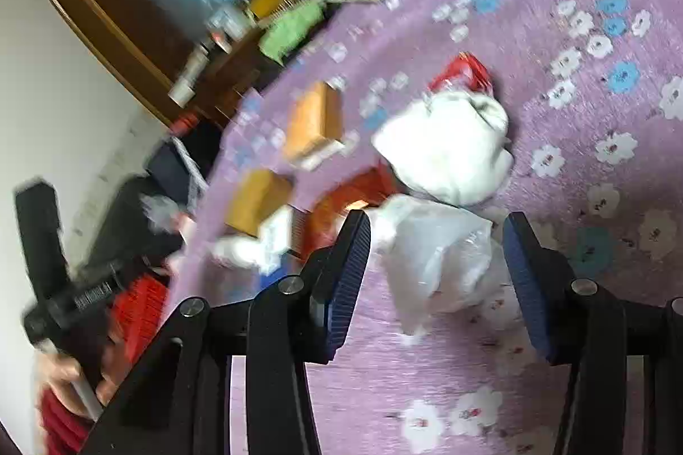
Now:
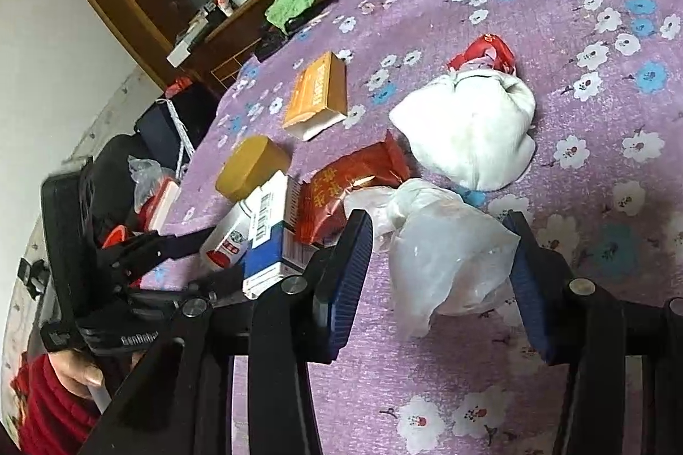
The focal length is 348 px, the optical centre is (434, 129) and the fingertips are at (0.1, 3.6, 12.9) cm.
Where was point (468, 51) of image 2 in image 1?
[447, 71]
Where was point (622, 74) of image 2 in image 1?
[595, 77]
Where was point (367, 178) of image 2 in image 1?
[361, 203]
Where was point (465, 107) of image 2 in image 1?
[440, 129]
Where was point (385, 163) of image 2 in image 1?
[377, 187]
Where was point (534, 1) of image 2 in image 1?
[510, 12]
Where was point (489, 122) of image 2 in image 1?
[464, 142]
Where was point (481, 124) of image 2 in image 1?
[456, 144]
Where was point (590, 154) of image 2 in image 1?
[565, 161]
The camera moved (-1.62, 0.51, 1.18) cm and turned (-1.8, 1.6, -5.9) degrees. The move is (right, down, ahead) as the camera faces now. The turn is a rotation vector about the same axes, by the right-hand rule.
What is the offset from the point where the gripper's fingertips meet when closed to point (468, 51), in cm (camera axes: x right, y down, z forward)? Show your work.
Same point in image 1: (447, 71)
Lens distortion: small
With the camera's turn undone = (447, 71) rotated by (1.8, -1.6, 5.9) degrees = (444, 61)
Disparity in x = 444 - 468 = -24 px
Pixels from centre = 444 - 434 = 10 px
Depth = (focal length × move right - pixels from centre × move ahead) / disparity = (348 × (-1.62) - 10 × 1.18) / (-24) = (-563.76 - 11.8) / (-24) = -575.56 / (-24) = 24.0 cm
Right of the camera = (x - centre x) × depth / focal length = (468 - 434) × 24.0 / 348 = 2.3 cm
Down from the camera = (y - centre y) × depth / focal length = (51 - 129) × 24.0 / 348 = -5.4 cm
Offset = (right, down, depth) - fingertips = (2.3, -5.4, 24.0) - (0.1, 3.6, 12.9) = (2.2, -9.0, 11.1) cm
Between the fingers? no
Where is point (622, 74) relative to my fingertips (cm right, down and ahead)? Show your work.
Same point in image 1: (595, 77)
Lens distortion: too large to triangulate
Depth by eye ≈ 17.9 cm
Right of the camera ≈ 10.9 cm
Down from the camera ≈ -3.2 cm
Offset = (right, down, depth) - fingertips = (10.9, -3.2, 17.9) - (0.1, 3.6, 12.9) = (10.8, -6.8, 5.0) cm
Between the fingers? no
